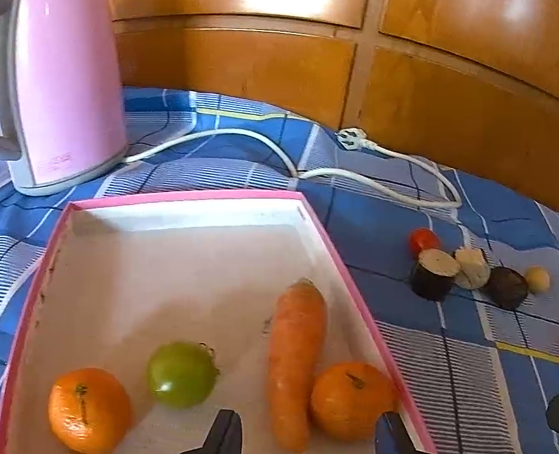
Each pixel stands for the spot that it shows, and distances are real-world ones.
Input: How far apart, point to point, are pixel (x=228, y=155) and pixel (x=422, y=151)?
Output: 27.3 cm.
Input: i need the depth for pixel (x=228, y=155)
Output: 38.0 cm.
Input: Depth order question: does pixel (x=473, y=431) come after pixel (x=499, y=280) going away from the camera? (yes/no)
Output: No.
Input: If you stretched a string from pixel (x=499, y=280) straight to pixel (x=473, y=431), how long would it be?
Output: 14.3 cm.
